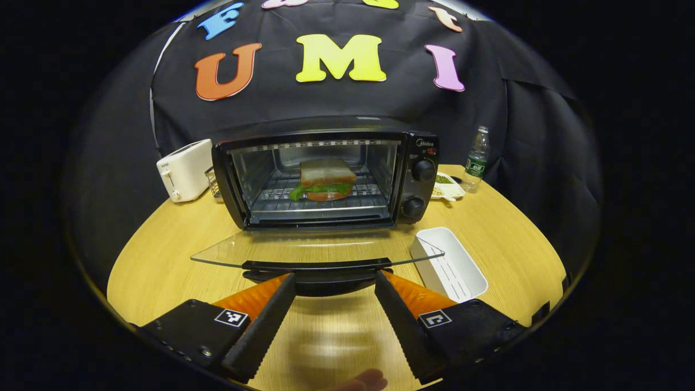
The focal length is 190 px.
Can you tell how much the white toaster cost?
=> No, I can't tell its price from what I can see.
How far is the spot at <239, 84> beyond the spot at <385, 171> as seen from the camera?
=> Around 157 mm, I think.
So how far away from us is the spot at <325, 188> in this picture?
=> It's 305 mm away.
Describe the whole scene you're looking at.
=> A black toaster oven stands open on a light wooden table, with a sandwich on the rack inside. A white toaster is to its left, and a white container and a plastic bottle are to its right. Behind the table hangs a black cloth with colourful letters, and my gripper's two fingers reach in from the bottom.
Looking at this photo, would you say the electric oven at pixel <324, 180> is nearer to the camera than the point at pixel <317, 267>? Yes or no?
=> No
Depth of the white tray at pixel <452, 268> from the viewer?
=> 192 mm or so.
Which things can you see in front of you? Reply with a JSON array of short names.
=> ["toaster oven", "sandwich", "white toaster", "plastic bottle", "white rectangular container", "wooden table", "colourful letters", "black cloth backdrop", "gripper fingers"]
